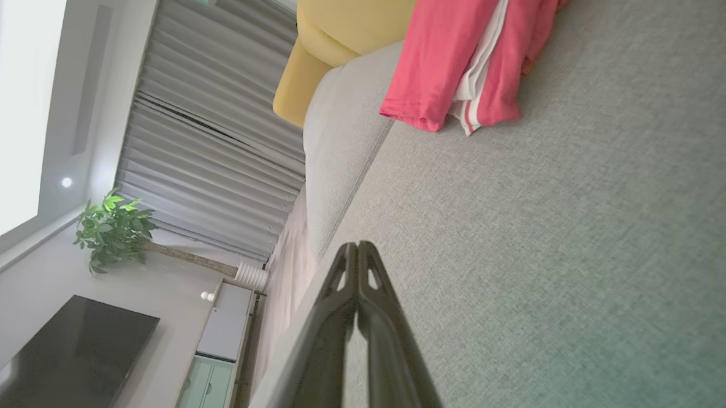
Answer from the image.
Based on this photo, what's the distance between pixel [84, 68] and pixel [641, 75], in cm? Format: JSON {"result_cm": 391.3}
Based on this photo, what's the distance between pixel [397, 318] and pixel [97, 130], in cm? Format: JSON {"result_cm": 432.6}
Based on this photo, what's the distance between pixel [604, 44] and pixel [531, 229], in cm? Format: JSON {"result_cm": 10.4}
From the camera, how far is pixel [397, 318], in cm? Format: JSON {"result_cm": 7.0}
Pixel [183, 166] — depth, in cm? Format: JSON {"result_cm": 353.0}
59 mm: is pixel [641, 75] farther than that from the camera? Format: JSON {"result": true}
